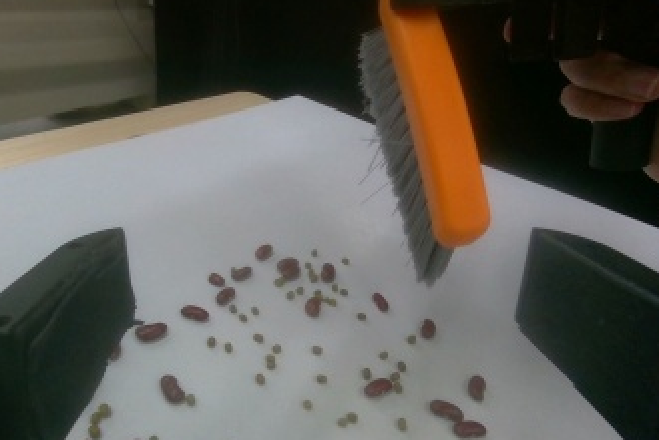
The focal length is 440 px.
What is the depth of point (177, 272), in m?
0.278
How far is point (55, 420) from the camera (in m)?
0.065
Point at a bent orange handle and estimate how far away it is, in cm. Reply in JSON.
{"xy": [424, 69], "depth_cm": 17.7}
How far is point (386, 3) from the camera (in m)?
0.184
